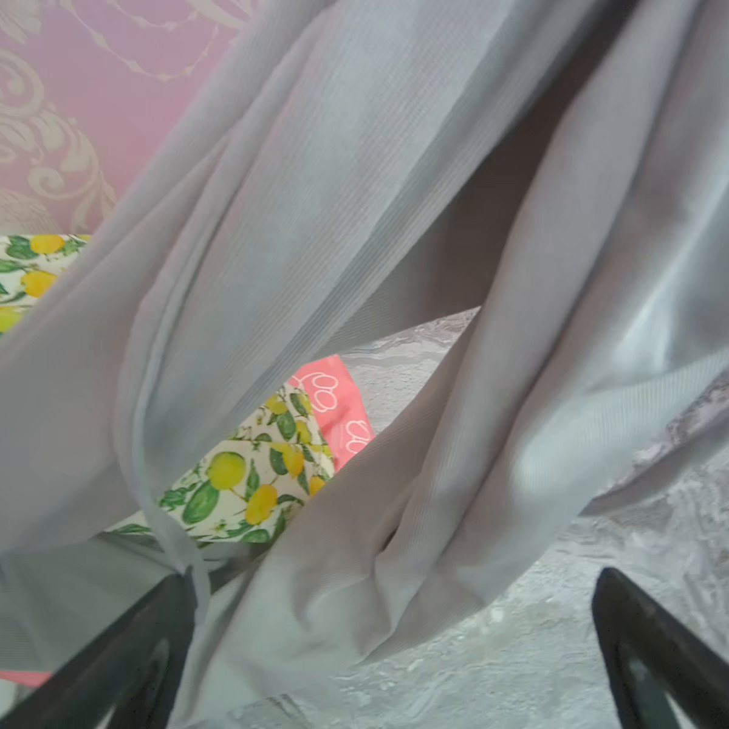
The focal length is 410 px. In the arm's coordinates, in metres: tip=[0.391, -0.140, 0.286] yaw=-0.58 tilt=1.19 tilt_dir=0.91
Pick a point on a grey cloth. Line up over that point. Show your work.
Grey cloth: pixel (319, 173)
Going straight down, the gripper lands at: (319, 697)
Gap right in the image ≈ -0.026 m
Gap up in the image ≈ 0.057 m
Image right, in the arm's axes = (cos(yaw), sin(yaw)) = (cos(-0.58), sin(-0.58)) = (0.836, -0.548)
Image up, in the arm's axes = (-sin(yaw), cos(yaw)) = (0.548, 0.836)
Move = gap right · image right + gap up · image up = -0.026 · (0.836, -0.548) + 0.057 · (0.548, 0.836) = (0.010, 0.062) m
New position = tip + move = (0.391, -0.140) + (0.010, 0.062) = (0.401, -0.078) m
Length of the move = √(0.010² + 0.062²) = 0.063 m
Lined up before the move (within 0.02 m)? 0.063 ≥ 0.02, so no
